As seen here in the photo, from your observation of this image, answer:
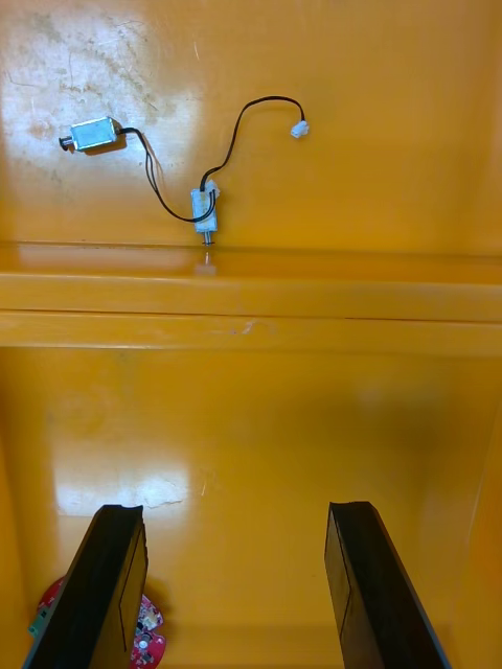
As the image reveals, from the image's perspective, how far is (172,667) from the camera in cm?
30.0

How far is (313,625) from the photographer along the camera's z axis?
0.291 m

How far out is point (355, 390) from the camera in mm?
241

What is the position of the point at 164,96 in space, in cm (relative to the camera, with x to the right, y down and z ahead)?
(-3.7, -11.1, 19.8)

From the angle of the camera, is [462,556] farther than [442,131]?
Yes

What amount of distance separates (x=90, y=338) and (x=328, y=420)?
0.488 feet

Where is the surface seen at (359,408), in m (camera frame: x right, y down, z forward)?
(0.070, 0.050, 0.244)

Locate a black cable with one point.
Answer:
(263, 100)

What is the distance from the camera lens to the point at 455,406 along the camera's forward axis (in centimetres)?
24.4

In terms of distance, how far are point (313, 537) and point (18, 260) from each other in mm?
241

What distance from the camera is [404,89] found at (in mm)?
198

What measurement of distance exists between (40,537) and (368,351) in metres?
0.248

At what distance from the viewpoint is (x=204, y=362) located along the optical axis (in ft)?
0.773

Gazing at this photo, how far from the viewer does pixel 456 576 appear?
0.280 metres

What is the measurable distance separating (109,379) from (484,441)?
0.230 m

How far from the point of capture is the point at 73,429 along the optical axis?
24.7 cm

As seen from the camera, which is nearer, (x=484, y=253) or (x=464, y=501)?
(x=484, y=253)

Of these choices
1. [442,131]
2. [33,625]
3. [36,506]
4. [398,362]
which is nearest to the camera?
[442,131]
